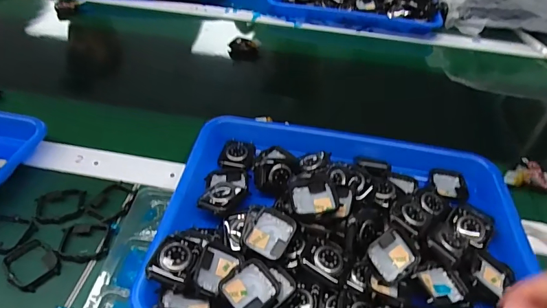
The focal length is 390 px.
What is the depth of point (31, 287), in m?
0.341
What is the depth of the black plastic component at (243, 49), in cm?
65.7
